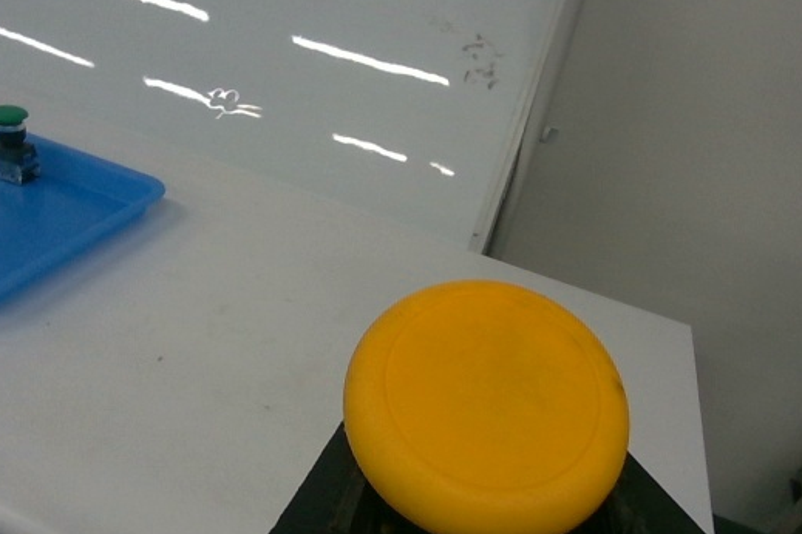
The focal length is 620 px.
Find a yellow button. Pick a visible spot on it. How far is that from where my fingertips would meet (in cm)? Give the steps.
Where the fingertips would meet: at (463, 421), depth ≈ 10.1 cm
Yellow button: at (487, 428), depth ≈ 7.2 cm
Forward = object depth - fingertip depth = 7.2 - 10.1 = -2.9 cm
Right of the fingertips ≈ 0.0 cm
Down from the fingertips ≈ -0.6 cm
Distance = √(forward² + right² + down²) = √((-2.9)² + 0.0² + (-0.6)²) = 3.0 cm
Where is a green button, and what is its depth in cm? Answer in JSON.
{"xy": [3, 113], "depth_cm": 62.8}
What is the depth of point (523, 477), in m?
0.069
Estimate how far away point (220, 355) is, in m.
0.527
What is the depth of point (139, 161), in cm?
76.4
